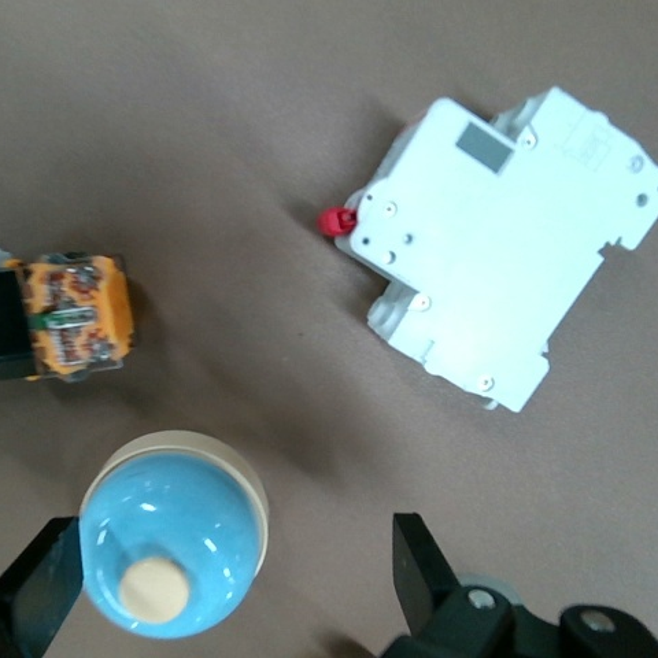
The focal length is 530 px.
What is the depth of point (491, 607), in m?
0.101
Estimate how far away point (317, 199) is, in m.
0.169
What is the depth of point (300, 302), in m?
0.175
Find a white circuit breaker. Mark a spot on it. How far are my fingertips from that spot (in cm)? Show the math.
Where the fingertips would meet: at (236, 524), depth ≈ 16.4 cm
White circuit breaker: at (485, 222), depth ≈ 13.7 cm
Forward = object depth - fingertip depth = 13.7 - 16.4 = -2.7 cm
Right of the fingertips ≈ 6.6 cm
Down from the fingertips ≈ -8.8 cm
Total distance = √(forward² + right² + down²) = √((-2.7)² + 6.6² + (-8.8)²) = 11.3 cm
